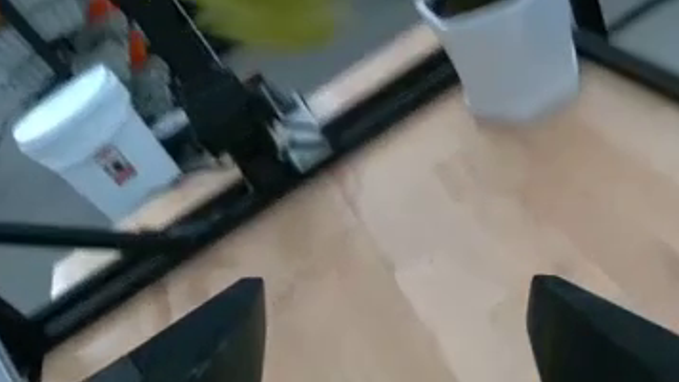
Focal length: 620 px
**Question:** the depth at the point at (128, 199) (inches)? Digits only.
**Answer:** 99.0

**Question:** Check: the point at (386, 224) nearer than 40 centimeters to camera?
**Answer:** Nope.

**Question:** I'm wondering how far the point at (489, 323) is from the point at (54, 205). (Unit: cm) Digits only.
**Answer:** 303.8

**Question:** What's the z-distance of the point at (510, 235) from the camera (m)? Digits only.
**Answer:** 0.543

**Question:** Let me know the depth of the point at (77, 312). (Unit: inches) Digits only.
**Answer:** 29.8

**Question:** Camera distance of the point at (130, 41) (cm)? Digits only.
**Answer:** 311.9

